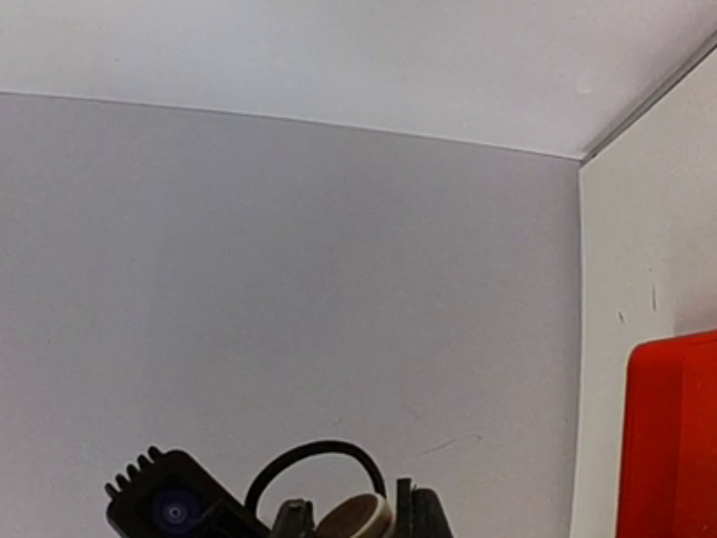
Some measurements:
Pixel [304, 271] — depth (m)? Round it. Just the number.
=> 0.68
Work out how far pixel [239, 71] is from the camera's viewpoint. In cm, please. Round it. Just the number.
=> 62
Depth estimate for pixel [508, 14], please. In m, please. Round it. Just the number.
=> 0.48
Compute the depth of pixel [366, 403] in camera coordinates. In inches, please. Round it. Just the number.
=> 26
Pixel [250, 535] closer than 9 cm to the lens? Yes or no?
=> No.
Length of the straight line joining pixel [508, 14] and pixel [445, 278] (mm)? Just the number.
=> 312
